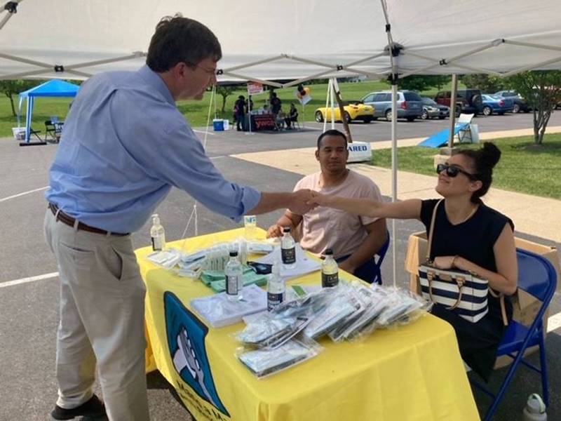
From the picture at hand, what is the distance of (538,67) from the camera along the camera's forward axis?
3.64 meters

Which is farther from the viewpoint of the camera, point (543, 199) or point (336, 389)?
point (543, 199)

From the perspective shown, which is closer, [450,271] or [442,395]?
[442,395]

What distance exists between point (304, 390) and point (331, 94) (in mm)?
9524

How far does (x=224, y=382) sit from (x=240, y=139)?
1689 centimetres

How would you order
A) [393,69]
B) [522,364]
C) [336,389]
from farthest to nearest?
1. [393,69]
2. [522,364]
3. [336,389]

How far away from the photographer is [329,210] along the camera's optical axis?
337 centimetres

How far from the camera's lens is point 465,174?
257 centimetres

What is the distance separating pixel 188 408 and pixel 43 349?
1.79 meters

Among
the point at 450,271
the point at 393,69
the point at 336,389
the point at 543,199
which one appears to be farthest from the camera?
the point at 543,199

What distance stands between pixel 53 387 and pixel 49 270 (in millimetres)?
2416

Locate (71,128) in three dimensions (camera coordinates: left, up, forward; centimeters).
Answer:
(96, 38, 209)

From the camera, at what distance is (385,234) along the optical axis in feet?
10.9

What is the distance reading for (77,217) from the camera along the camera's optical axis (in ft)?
6.81

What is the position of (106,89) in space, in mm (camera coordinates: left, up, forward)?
(759, 529, 2002)

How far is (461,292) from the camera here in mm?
2453

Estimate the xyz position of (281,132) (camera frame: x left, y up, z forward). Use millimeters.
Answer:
(-49, 3618, 21172)

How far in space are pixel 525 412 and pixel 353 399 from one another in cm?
120

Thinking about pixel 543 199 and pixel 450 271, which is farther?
pixel 543 199

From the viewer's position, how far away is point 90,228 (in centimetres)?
211

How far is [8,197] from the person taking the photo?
29.2ft

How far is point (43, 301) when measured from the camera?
4.38 meters

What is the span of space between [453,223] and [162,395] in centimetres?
213
